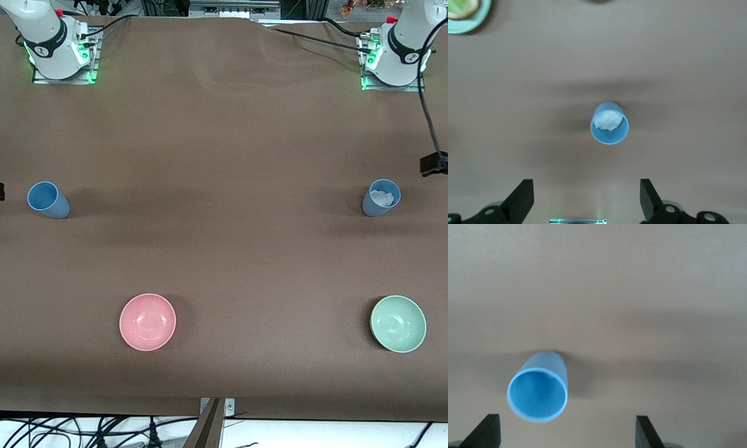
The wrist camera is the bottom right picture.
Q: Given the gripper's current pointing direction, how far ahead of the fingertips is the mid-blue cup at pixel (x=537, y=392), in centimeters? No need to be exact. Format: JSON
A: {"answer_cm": 20}
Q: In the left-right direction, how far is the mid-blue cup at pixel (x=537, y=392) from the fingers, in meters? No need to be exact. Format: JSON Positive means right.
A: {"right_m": -0.06}
